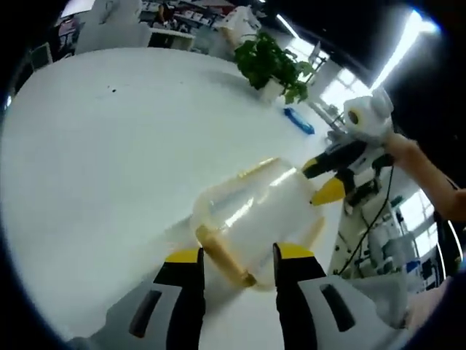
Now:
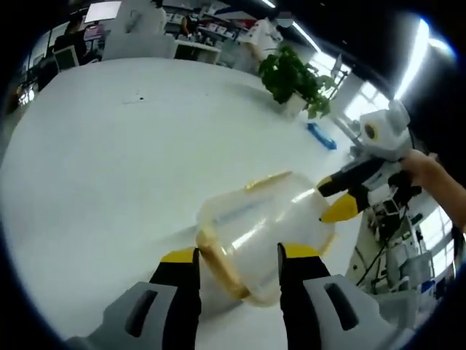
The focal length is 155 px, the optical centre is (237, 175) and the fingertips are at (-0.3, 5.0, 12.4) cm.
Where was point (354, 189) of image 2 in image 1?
[341, 173]
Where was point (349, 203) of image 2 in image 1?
[337, 187]
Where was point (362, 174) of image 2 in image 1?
[346, 158]
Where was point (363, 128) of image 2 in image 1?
[347, 114]
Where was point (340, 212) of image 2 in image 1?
[328, 195]
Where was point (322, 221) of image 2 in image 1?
[313, 204]
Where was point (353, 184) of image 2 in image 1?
[337, 168]
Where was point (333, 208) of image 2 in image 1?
[322, 192]
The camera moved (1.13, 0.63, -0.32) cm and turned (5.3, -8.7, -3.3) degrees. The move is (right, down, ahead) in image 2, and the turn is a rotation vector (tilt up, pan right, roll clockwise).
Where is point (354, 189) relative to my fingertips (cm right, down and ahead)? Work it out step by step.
Match in image 1: (341, 173)
Lens distortion: too large to triangulate
Depth by eye ≈ 15.0 cm
Right of the camera ≈ 14.5 cm
Down from the camera ≈ 1.8 cm
From the fingertips = (right, down, depth) - fingertips = (14.5, 1.8, 15.0) - (-0.3, 5.0, 12.4) = (14.8, -3.2, 2.6) cm
Between the fingers? no
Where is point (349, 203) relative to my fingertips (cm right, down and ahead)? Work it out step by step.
Match in image 1: (337, 187)
Lens distortion: too large to triangulate
Depth by eye ≈ 14.4 cm
Right of the camera ≈ 13.0 cm
Down from the camera ≈ 3.3 cm
From the fingertips = (right, down, depth) - fingertips = (13.0, 3.3, 14.4) - (-0.3, 5.0, 12.4) = (13.3, -1.7, 2.0) cm
Between the fingers? no
